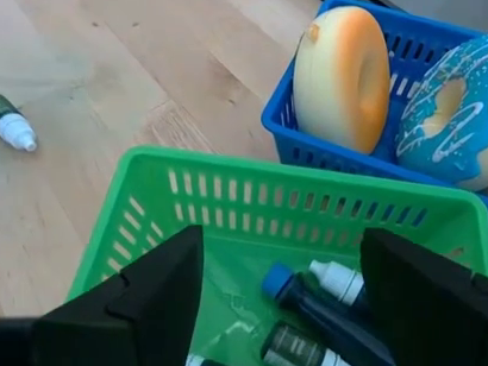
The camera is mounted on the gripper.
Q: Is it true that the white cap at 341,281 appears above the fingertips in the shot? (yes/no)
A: No.
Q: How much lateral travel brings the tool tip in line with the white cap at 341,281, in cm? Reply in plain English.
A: Close to 3.4 centimetres right.
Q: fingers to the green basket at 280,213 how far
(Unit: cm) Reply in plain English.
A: 7.4 centimetres away.
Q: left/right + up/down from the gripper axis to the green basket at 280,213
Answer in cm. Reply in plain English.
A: It's 0.7 centimetres right and 2.5 centimetres down in the gripper's frame.
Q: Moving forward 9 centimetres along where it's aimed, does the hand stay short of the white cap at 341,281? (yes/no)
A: No.
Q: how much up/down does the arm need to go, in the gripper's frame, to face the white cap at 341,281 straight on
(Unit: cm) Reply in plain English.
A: About 5.0 centimetres down.
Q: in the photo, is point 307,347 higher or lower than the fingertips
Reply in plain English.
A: In the photo, point 307,347 appears lower than the fingertips.
